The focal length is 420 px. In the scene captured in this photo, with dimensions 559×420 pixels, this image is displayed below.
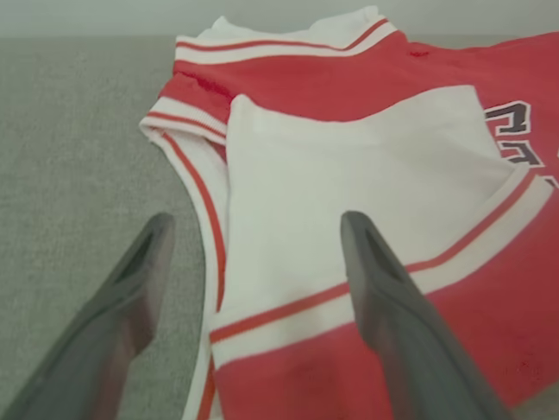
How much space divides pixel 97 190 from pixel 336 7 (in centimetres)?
40.5

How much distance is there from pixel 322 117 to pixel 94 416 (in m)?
0.198

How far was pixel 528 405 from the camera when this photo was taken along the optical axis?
14.5 centimetres

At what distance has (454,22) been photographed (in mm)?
537

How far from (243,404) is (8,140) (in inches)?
6.51

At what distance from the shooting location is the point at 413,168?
0.696 ft

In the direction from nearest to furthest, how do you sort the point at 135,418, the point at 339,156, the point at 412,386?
the point at 412,386 < the point at 135,418 < the point at 339,156

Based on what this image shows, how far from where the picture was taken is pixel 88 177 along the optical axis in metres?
0.180

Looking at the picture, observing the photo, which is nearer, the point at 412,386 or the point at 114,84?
the point at 412,386

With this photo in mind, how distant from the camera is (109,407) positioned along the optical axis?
0.068 meters

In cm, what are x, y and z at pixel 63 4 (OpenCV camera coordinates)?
(-21.7, -20.7, 40.3)

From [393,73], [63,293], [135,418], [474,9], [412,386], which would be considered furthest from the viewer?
[474,9]

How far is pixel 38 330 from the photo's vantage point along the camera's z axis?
13.2 centimetres

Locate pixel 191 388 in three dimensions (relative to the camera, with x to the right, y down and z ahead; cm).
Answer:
(-2.8, 5.6, 12.8)

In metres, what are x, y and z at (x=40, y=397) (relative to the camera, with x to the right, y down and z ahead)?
(-0.035, 0.028, 0.059)

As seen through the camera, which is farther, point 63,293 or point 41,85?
point 41,85

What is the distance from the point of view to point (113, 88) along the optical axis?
0.762 feet

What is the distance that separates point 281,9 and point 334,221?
1.198ft

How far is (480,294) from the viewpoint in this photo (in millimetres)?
165

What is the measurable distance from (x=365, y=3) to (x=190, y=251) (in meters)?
0.436

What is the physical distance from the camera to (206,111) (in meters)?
0.214

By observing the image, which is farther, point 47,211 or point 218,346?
point 47,211

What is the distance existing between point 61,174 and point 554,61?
1.116ft
